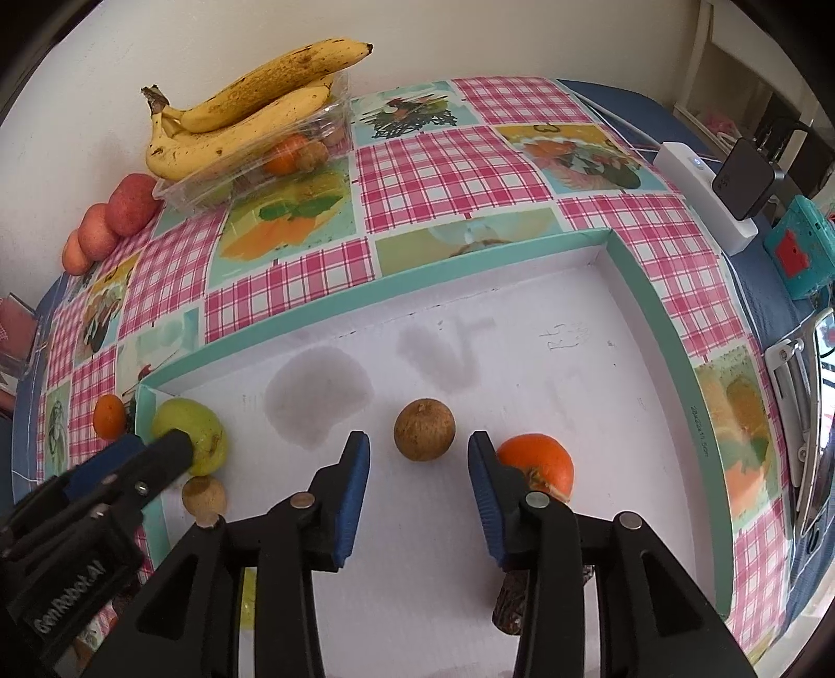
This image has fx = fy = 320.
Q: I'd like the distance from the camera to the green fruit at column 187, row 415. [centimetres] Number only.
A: 12.7
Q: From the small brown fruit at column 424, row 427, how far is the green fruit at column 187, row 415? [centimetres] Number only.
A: 11.7
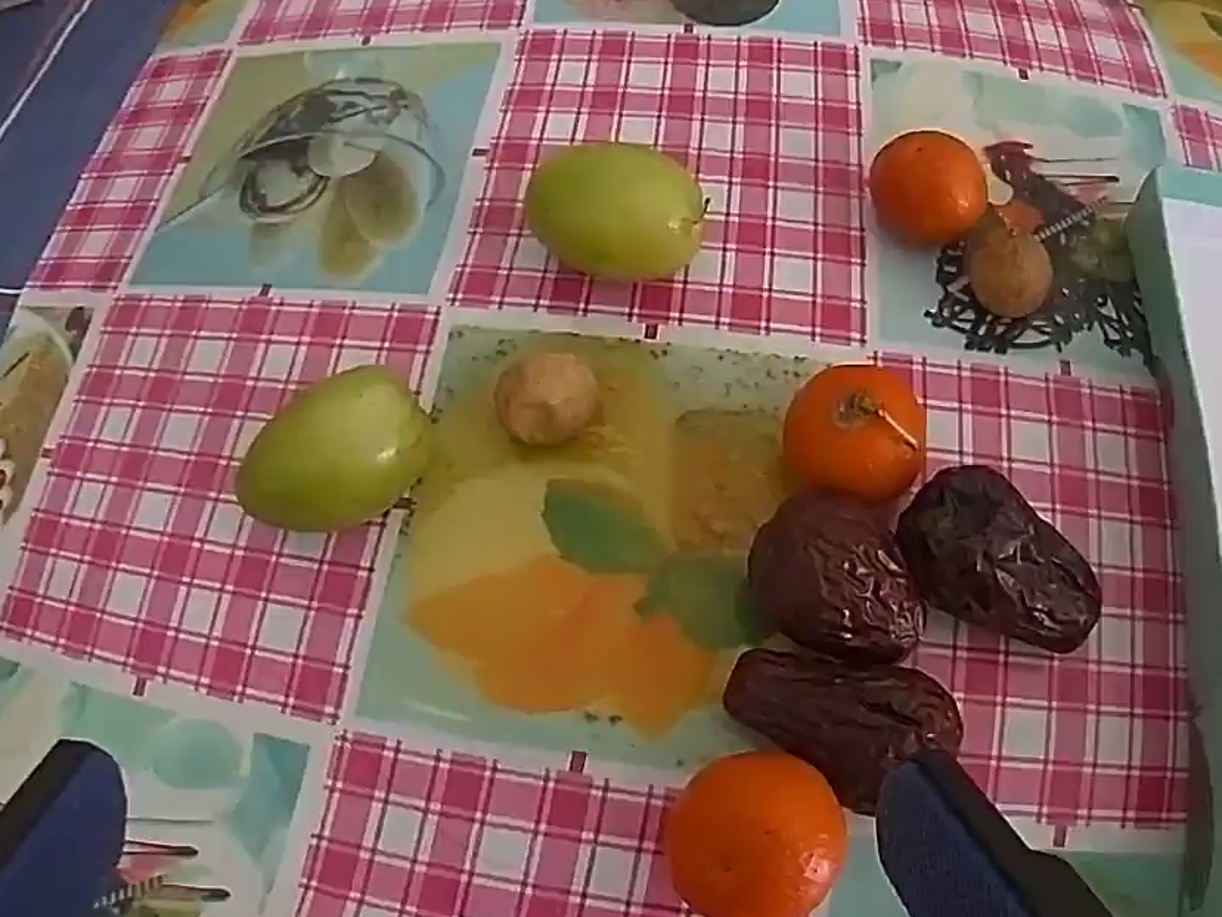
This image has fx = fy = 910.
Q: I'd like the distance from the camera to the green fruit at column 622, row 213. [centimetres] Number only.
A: 23.2
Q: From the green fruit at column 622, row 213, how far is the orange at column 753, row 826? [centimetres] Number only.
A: 15.5
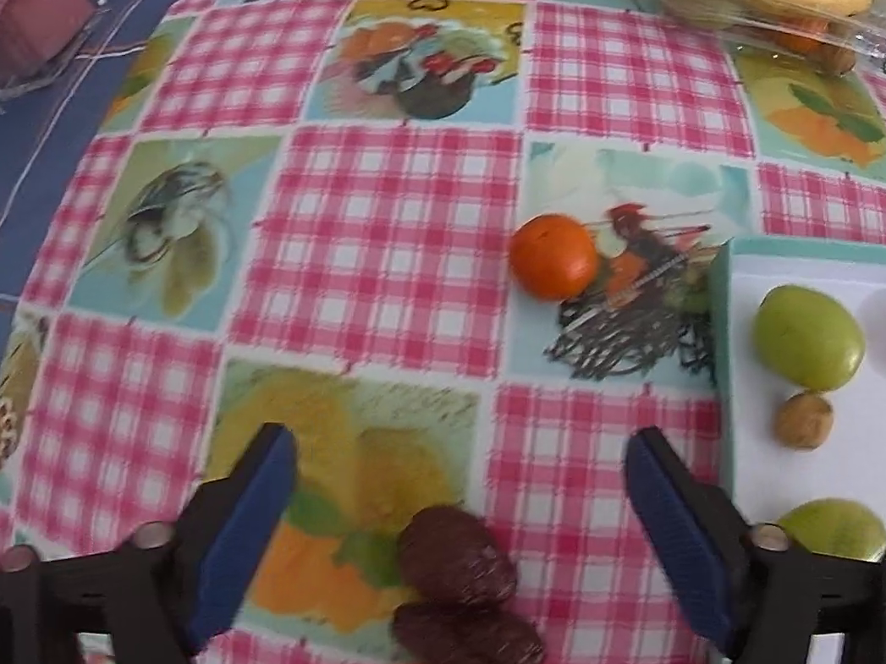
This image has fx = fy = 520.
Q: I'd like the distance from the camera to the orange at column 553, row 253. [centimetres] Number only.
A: 19.8
